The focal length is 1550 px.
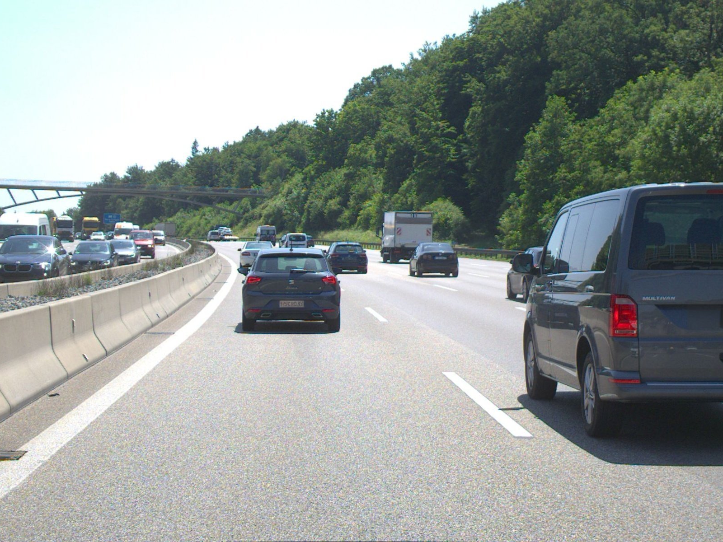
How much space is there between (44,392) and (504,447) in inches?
194

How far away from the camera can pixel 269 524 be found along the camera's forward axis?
28.0 feet

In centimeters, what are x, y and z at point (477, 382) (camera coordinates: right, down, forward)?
(129, 122, 1713)

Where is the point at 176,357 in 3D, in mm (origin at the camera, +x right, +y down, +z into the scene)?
(-2471, 1144, 20672)

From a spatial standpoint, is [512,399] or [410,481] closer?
[410,481]

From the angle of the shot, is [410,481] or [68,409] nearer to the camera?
[410,481]

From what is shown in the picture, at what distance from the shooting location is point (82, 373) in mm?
16875

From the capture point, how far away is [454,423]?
1336 cm

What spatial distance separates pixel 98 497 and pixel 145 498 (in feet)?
1.08

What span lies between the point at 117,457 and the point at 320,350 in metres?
11.3

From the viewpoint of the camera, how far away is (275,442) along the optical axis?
1191 centimetres

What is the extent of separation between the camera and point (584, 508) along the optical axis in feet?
29.6

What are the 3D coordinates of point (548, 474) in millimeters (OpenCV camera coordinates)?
(1256, 1357, 10441)

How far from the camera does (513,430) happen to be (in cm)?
1287

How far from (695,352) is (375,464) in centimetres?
236

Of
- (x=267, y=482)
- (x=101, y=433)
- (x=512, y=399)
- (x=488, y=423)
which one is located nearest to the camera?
(x=267, y=482)

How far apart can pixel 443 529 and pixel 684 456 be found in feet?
11.7

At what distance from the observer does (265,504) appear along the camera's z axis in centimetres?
909

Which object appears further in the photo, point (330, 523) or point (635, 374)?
point (635, 374)

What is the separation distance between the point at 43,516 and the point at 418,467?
2.93 m

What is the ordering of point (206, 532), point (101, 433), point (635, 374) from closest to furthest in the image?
point (206, 532), point (635, 374), point (101, 433)

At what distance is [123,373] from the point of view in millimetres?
17981

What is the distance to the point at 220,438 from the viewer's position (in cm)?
1212
